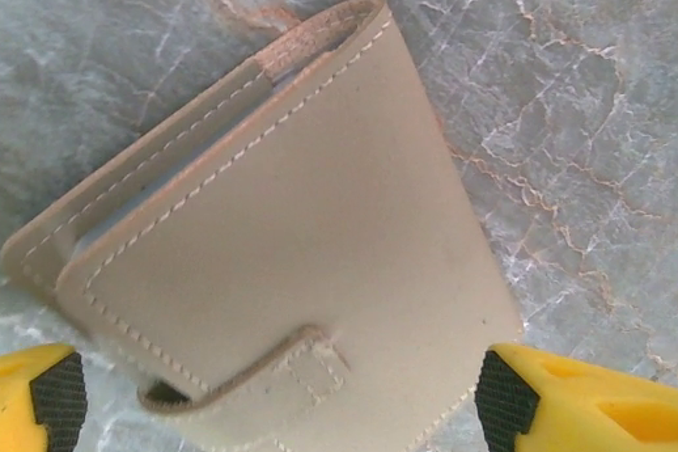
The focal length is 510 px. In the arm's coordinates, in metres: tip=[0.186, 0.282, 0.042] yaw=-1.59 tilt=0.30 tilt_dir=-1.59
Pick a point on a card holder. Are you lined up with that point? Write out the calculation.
Card holder: at (280, 256)
Going straight down, the gripper lands at: (274, 351)
Offset right in the image ≈ 0.002 m
Offset up in the image ≈ 0.019 m
Image right, in the arm's axes = (cos(yaw), sin(yaw)) = (cos(-1.59), sin(-1.59)) = (-0.019, -1.000)
Image up, in the arm's axes = (-sin(yaw), cos(yaw)) = (1.000, -0.019)
Move = offset right · image right + offset up · image up = 0.002 · (-0.019, -1.000) + 0.019 · (1.000, -0.019) = (0.019, -0.002) m
Target = tip + move = (0.186, 0.282) + (0.019, -0.002) = (0.205, 0.280) m
Length of the move = √(0.019² + (-0.002)²) = 0.019 m
Lined up (within 0.02 m)? 0.019 < 0.02, so yes
